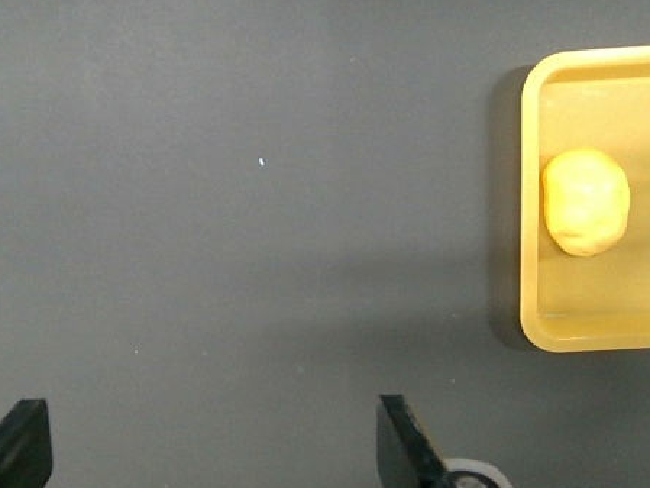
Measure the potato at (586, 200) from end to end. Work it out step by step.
True size ≈ 9.0 cm
Endpoints: (584, 148), (589, 255)
Apparent size = √((589 - 584)² + (255 - 148)²) = 107 px
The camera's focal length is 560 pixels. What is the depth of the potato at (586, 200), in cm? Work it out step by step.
Distance from the camera = focal length · true size / apparent size = 560 · 9.0 / 107 = 47.1 cm
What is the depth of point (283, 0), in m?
0.490
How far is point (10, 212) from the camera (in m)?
0.526
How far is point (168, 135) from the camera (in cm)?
51.1
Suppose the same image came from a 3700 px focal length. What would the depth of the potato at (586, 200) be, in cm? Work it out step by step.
Distance from the camera = focal length · true size / apparent size = 3700 · 9.0 / 107 = 311.2 cm
